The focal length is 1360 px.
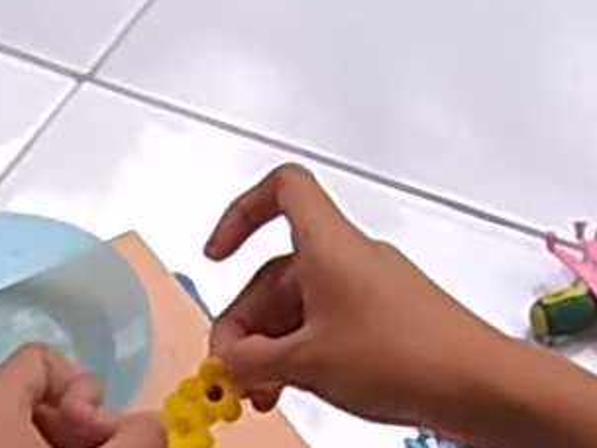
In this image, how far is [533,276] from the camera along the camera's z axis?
918mm

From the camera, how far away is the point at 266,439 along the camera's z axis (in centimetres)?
55.2

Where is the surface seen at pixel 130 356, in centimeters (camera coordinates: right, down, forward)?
(-6.8, 5.4, 56.5)

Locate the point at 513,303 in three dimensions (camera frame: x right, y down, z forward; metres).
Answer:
(0.149, 0.055, 0.934)

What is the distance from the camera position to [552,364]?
0.389 meters

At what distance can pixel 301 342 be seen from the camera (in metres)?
0.432

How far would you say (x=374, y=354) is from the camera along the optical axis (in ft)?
1.375

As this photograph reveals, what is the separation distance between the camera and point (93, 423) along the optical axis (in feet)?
1.380

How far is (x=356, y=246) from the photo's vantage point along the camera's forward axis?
440mm

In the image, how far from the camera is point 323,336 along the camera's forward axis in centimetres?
42.9

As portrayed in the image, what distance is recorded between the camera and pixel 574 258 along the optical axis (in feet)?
2.888

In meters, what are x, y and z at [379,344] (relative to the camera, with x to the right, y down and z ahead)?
(0.025, 0.037, 0.419)
